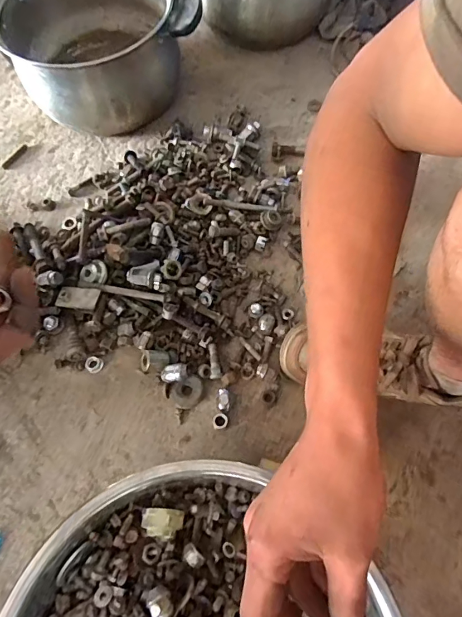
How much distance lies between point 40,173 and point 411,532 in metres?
0.754

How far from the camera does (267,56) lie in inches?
32.25

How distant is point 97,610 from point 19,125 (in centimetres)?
74.5

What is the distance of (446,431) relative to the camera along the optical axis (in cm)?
53.4

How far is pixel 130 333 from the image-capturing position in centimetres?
58.5

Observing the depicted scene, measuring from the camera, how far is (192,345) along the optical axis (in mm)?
582

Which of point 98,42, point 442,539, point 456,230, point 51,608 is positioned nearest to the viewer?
point 456,230

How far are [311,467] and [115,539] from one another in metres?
0.274

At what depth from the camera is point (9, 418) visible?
0.563m

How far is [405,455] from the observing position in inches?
21.14

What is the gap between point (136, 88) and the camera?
2.307 ft

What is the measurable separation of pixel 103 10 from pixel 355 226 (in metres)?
0.804

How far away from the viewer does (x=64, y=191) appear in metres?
0.708

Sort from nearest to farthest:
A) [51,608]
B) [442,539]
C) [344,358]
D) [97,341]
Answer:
1. [344,358]
2. [51,608]
3. [442,539]
4. [97,341]

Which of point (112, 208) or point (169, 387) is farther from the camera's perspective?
point (112, 208)

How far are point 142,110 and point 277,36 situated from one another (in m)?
0.309

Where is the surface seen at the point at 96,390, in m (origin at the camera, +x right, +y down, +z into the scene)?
(-0.175, 0.107, 0.573)

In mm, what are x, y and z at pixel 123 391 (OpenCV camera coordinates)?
(-140, 109, 574)

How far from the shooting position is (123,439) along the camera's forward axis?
1.808 feet

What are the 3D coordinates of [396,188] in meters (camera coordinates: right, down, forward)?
(0.106, -0.077, 0.268)

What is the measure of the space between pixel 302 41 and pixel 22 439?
0.842m

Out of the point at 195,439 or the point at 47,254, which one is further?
the point at 47,254

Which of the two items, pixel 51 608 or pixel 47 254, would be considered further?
pixel 47 254
